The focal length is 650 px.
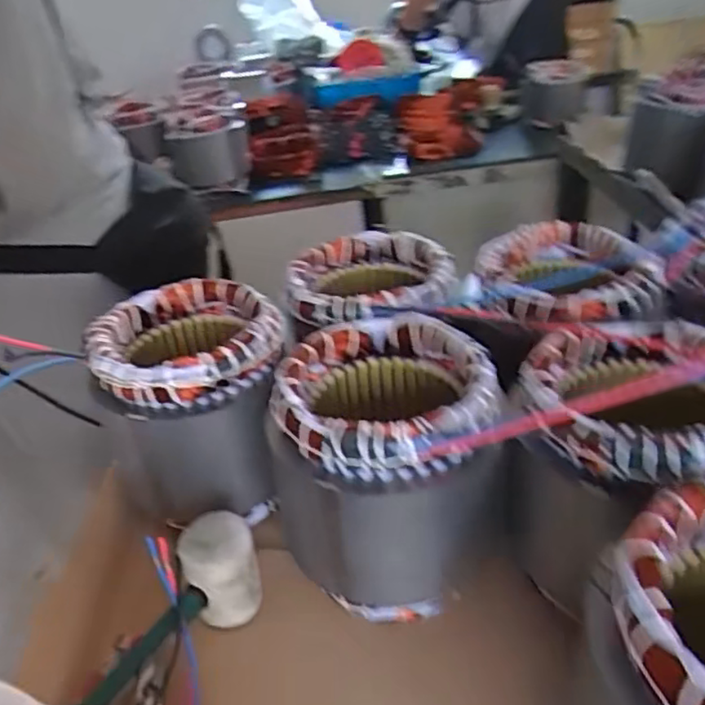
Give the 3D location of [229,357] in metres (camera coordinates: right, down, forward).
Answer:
(-0.084, 0.004, 0.445)

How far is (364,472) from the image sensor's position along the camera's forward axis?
0.375 m

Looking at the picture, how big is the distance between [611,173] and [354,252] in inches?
25.70

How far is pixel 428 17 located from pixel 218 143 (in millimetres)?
1168

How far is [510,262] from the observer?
0.563 meters

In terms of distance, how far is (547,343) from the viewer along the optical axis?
0.420 meters

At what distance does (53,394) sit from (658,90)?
0.899 m

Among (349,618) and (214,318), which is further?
(214,318)

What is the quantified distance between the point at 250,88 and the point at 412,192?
64.0 centimetres

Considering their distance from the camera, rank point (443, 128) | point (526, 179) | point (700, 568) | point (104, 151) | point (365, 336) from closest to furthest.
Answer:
point (700, 568) < point (365, 336) < point (104, 151) < point (526, 179) < point (443, 128)

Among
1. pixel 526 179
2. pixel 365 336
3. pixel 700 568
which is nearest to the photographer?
pixel 700 568

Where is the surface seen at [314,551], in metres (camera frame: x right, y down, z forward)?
(-0.025, 0.133, 0.437)

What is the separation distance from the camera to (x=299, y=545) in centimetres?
44.4

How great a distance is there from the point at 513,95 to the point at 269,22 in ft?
2.606

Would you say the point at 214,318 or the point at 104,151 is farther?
the point at 104,151

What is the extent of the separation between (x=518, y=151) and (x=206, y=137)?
666mm

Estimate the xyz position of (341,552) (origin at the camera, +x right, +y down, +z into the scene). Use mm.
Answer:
(-7, 132, 430)

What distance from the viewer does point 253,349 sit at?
17.99 inches

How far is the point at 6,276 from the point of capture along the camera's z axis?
64.9 cm

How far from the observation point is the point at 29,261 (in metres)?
0.652

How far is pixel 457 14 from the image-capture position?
2.082 metres

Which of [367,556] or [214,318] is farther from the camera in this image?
[214,318]

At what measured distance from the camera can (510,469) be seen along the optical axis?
0.434 meters
